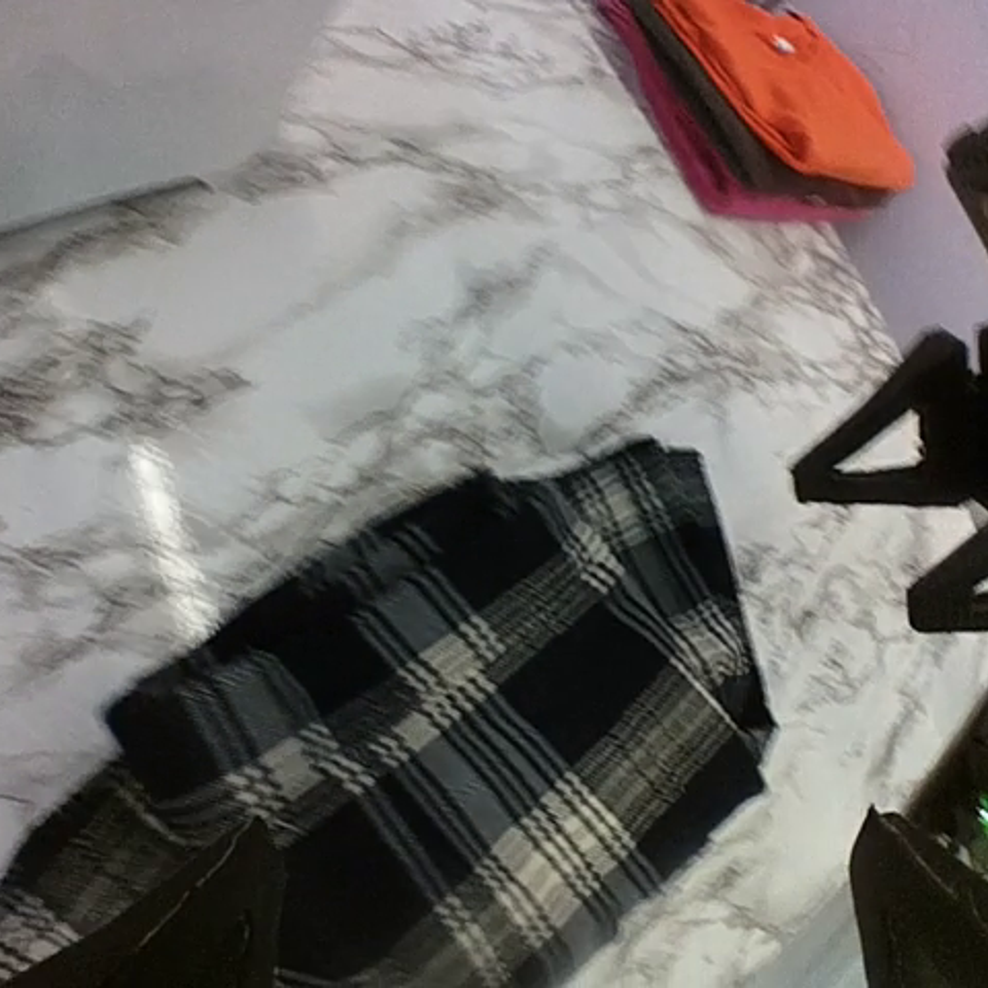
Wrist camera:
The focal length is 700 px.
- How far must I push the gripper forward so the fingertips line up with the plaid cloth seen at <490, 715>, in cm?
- 12.1cm
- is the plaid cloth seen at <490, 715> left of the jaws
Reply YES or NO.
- YES
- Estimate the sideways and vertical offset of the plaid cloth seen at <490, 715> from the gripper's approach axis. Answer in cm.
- left by 2.6cm, down by 7.7cm
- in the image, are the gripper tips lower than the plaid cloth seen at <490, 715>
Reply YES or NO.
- YES
